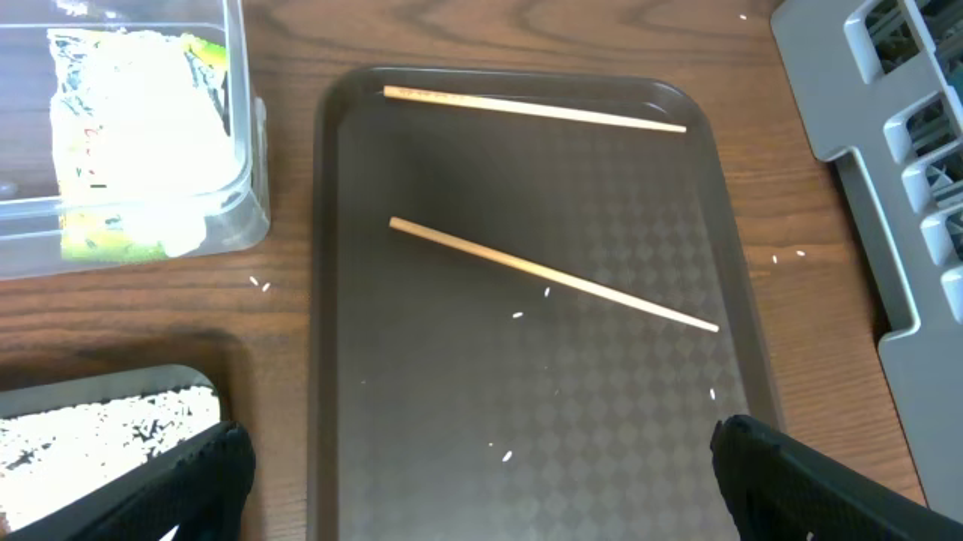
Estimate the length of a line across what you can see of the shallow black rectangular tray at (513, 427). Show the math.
Physical span ≈ 31.1 cm
Edges: (313, 303), (752, 309)
Apparent span = √((752 − 313)² + (309 − 303)²) = 439 px
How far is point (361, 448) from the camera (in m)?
0.285
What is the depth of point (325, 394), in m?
0.291
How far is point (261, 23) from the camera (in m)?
0.363
